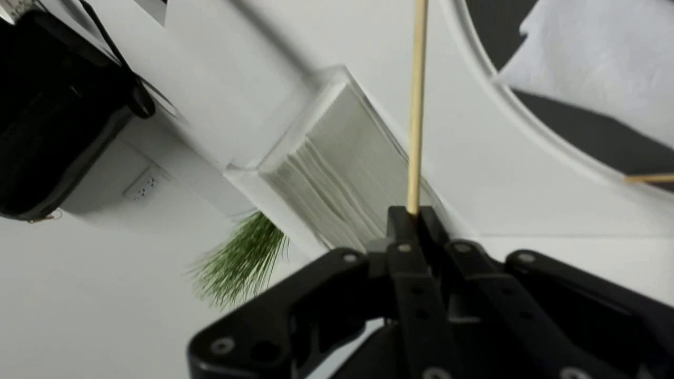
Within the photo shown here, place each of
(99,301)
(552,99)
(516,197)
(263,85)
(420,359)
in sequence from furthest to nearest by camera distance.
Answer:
(99,301) > (263,85) > (516,197) > (552,99) > (420,359)

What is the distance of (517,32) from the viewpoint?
0.938 ft

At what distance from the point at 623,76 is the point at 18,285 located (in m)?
1.38

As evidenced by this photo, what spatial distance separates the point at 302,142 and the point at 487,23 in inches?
9.24

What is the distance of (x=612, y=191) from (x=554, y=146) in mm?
99

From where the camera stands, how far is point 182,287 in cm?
119.6

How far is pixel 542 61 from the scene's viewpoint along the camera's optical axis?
28.8 centimetres

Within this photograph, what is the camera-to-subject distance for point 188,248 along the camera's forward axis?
1.21 m

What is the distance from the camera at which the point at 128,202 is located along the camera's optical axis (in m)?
1.19

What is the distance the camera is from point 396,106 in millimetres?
477

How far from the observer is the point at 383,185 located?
53.8cm

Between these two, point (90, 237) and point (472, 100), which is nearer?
point (472, 100)

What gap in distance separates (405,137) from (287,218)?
0.624 feet

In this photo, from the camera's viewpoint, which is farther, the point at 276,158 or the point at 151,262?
the point at 151,262

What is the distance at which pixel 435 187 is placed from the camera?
0.58m

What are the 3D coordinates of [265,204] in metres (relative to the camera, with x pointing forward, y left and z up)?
(0.479, 0.093, -0.017)

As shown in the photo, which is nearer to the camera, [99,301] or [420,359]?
[420,359]

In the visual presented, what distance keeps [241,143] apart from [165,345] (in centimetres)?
70.2

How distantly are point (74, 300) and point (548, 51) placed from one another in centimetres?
130.1

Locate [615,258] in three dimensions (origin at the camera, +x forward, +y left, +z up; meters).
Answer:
(0.430, -0.307, -0.075)

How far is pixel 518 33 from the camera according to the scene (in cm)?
28.5

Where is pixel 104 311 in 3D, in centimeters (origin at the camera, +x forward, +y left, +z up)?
(112.9, 68.7, -35.2)

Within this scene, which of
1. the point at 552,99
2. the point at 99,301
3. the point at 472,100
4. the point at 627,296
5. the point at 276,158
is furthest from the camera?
the point at 99,301
